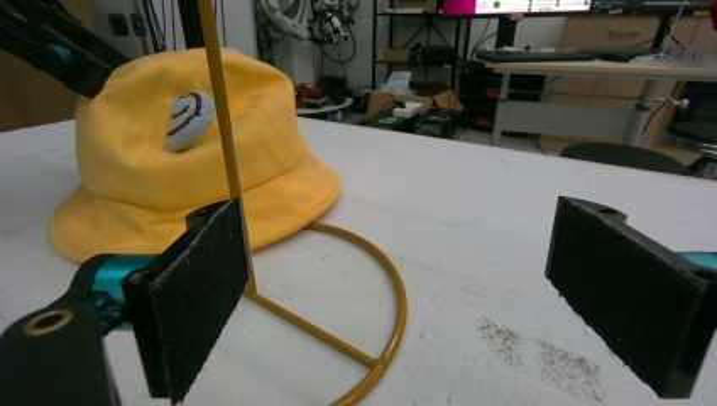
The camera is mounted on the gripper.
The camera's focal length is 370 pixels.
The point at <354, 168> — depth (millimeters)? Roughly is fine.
363 millimeters
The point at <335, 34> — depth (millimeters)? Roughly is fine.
2999 millimeters
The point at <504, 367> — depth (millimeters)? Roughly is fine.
155 millimeters
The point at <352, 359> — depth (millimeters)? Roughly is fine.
159 millimeters
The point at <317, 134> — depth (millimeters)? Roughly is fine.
469 millimeters
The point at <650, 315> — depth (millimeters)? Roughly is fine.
67 millimeters
